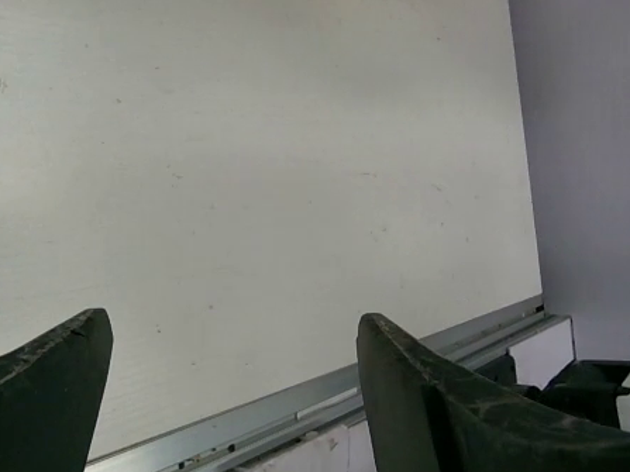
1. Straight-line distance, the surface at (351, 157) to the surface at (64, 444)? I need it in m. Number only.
0.397
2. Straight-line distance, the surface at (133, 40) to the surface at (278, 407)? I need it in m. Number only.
0.266
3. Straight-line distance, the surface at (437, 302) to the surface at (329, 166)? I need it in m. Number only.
0.194
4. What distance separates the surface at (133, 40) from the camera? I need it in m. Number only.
0.330
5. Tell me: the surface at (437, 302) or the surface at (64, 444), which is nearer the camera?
surface at (64, 444)
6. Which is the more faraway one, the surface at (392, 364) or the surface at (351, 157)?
surface at (351, 157)
